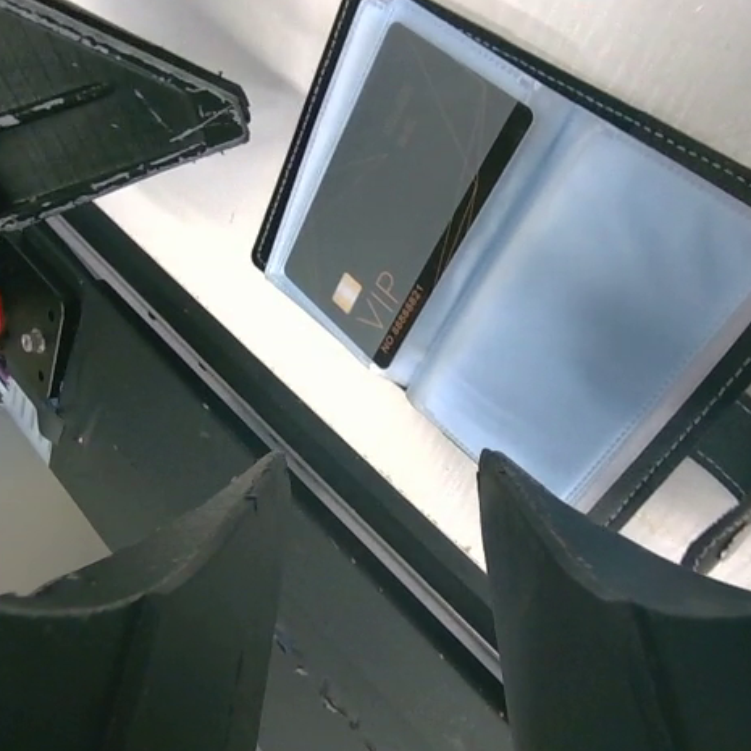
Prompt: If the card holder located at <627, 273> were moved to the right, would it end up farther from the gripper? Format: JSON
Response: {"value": true}

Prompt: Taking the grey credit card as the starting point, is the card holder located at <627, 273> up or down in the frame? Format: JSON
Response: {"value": "down"}

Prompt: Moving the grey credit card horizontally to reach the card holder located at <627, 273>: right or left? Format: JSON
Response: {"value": "right"}

